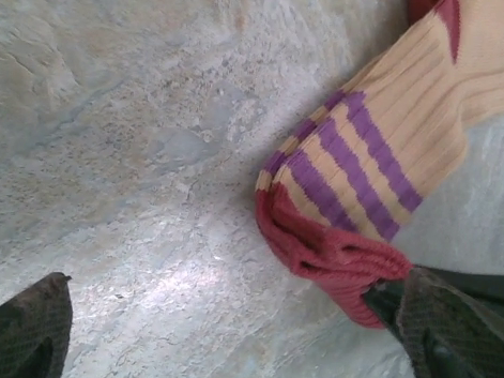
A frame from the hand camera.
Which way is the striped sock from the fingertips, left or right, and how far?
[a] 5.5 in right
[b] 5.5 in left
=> a
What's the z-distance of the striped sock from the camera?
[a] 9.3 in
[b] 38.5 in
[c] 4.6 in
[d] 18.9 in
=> a
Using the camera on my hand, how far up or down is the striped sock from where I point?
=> 0.4 in up.
